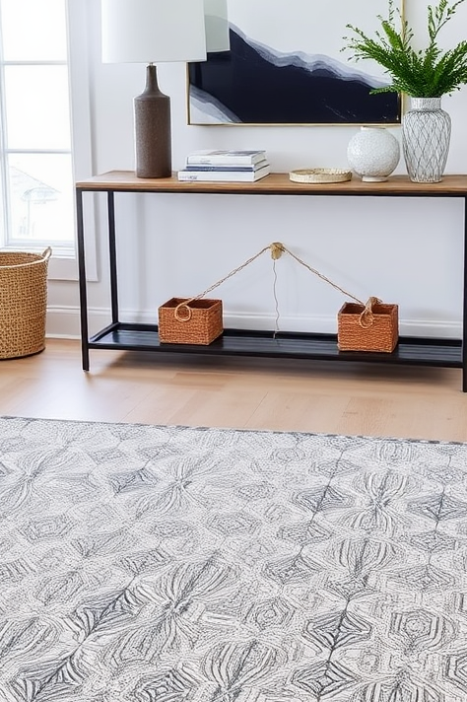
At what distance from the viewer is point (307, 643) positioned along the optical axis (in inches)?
108

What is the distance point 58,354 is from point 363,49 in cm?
179

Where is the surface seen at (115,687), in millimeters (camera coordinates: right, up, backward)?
(-237, -677, -2568)

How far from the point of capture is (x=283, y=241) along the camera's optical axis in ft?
17.1

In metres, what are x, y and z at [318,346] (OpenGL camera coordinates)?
(0.33, 0.02, -4.91)

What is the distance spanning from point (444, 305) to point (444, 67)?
101cm

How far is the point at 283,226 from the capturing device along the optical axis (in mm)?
5207

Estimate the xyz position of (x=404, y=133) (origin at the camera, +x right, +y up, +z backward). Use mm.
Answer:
(640, 814, -4716)

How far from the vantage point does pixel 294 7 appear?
4949 mm

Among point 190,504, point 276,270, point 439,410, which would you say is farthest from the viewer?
point 276,270

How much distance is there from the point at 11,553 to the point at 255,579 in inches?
25.3

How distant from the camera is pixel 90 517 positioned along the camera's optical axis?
11.4 feet

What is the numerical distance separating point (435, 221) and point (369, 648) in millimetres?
2645

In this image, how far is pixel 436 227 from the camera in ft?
16.5

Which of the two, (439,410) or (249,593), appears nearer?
(249,593)

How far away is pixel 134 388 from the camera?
15.6ft

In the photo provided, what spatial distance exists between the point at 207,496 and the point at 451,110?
2.10 metres

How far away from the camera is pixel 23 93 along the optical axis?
5444 mm

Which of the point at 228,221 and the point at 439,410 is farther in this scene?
the point at 228,221

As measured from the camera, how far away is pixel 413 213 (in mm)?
5045

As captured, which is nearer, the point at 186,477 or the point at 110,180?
the point at 186,477

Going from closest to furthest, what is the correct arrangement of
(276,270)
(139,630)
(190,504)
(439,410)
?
(139,630) < (190,504) < (439,410) < (276,270)

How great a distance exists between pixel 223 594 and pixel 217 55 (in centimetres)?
275
